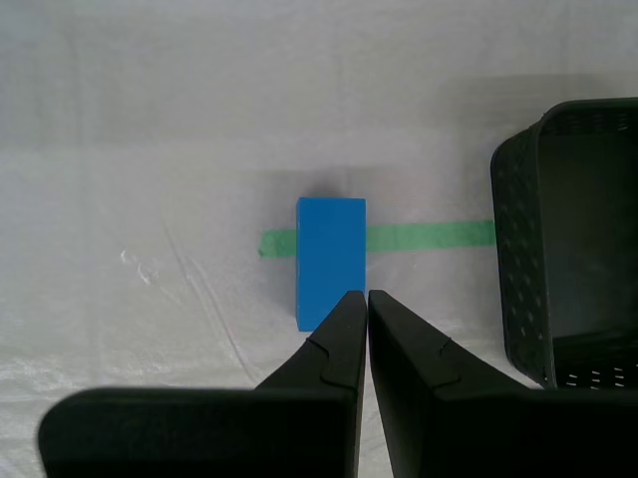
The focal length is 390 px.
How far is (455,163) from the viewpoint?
0.929ft

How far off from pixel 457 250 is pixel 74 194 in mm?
262

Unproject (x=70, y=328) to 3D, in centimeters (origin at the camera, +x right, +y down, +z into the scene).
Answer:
(-16.6, 5.6, 25.0)

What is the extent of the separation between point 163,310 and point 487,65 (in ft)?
0.941

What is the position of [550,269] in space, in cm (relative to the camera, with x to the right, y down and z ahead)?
(16.6, 2.0, 29.1)

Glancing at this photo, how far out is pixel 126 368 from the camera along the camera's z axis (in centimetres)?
25.4

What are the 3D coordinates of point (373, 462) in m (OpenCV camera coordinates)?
(0.032, 0.157, 0.276)

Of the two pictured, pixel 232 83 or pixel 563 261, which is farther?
pixel 563 261

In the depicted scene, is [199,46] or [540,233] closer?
[540,233]

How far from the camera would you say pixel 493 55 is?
286 millimetres

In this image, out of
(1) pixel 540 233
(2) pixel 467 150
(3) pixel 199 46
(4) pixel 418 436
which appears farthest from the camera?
(2) pixel 467 150

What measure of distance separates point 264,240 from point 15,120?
0.570ft

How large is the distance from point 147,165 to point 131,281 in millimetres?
76

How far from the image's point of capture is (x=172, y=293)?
0.258m

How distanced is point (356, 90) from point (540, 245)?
158 mm

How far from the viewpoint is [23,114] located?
0.246 m

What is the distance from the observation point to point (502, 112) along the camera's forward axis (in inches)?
11.33

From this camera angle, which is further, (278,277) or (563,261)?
(563,261)

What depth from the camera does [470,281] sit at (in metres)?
0.285

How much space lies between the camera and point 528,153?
0.779 feet

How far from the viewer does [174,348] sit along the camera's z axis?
0.258 meters

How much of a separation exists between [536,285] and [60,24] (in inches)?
13.56

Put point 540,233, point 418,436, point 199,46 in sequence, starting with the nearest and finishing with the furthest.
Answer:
point 418,436, point 540,233, point 199,46
